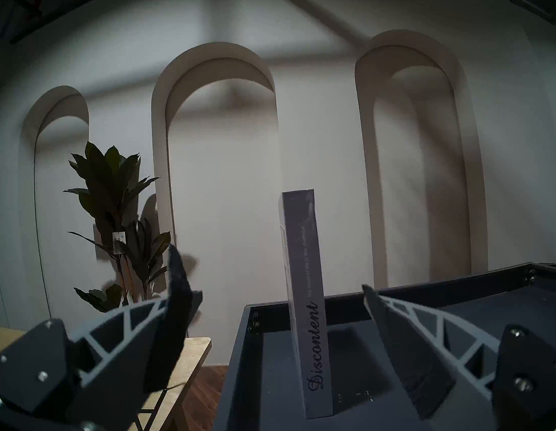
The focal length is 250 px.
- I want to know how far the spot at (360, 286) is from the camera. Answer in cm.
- 144.7 cm
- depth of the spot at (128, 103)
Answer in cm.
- 152.5 cm
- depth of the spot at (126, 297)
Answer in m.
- 1.367 m
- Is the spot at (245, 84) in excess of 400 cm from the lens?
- no
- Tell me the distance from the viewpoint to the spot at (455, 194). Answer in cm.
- 160.2 cm
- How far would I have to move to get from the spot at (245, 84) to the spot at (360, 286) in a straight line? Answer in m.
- 1.542 m
